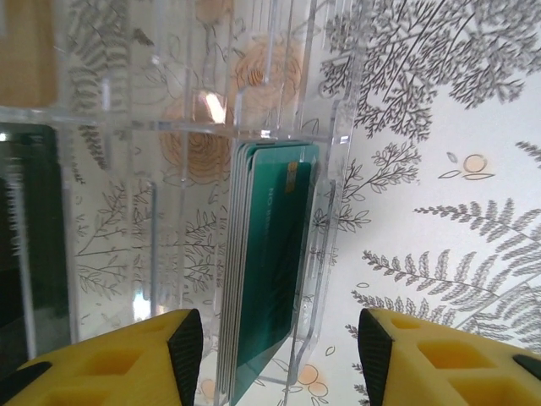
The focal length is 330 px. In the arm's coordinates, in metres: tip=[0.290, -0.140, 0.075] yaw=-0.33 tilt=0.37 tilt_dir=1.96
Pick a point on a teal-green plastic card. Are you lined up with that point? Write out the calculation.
Teal-green plastic card: at (270, 255)
Going straight down, the gripper lands at: (310, 256)
Offset right in the image ≈ -0.008 m
Offset up in the image ≈ 0.012 m
Image right, in the arm's axes = (cos(yaw), sin(yaw)) = (cos(-0.33), sin(-0.33)) = (0.946, -0.324)
Image up, in the arm's axes = (-sin(yaw), cos(yaw)) = (0.324, 0.946)
Move = offset right × image right + offset up × image up = -0.008 × (0.946, -0.324) + 0.012 × (0.324, 0.946) = (-0.004, 0.014) m
Target = tip + move = (0.290, -0.140) + (-0.004, 0.014) = (0.286, -0.126) m
Distance to move = √((-0.004)² + 0.014²) = 0.015 m
Lined up (within 0.02 m)? 0.015 < 0.02, so yes
